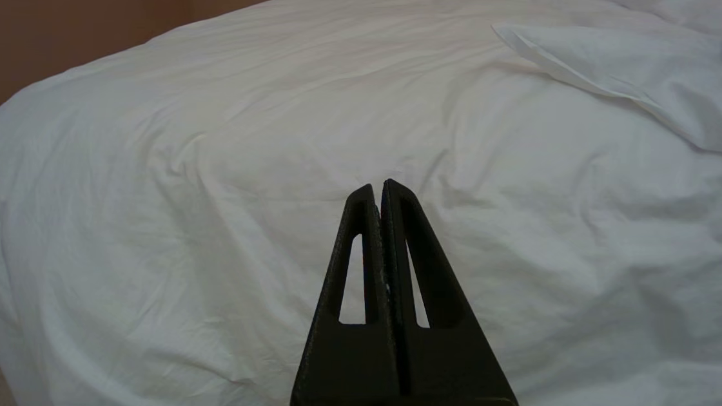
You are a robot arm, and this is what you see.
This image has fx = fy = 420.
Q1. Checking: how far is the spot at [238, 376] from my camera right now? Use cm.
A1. Approximately 44.9 cm.

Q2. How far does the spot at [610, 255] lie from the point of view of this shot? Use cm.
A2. Estimated at 41.7 cm.

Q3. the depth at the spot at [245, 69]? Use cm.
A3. 67.9 cm from the camera.

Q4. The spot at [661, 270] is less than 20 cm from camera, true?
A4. no

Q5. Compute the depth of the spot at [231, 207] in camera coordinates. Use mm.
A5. Close to 461 mm.

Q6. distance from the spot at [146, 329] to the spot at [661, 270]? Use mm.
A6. Roughly 546 mm.

